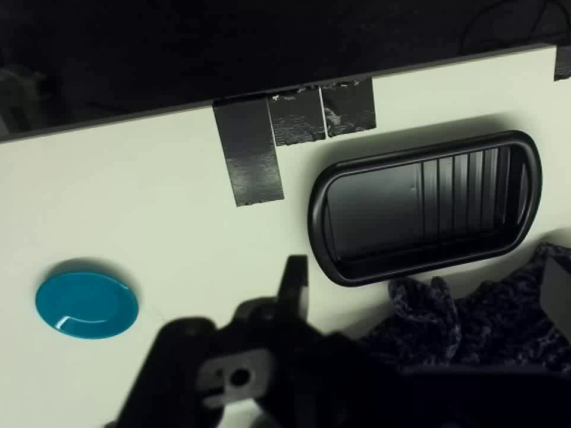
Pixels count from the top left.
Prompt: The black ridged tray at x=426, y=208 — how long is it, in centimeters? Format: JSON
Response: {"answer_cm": 25.9}

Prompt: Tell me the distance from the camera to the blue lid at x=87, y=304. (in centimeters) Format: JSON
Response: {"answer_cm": 47.1}

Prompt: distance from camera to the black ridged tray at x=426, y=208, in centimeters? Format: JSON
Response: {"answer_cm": 49.1}

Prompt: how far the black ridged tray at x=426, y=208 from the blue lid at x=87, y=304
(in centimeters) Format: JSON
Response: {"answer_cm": 38.5}

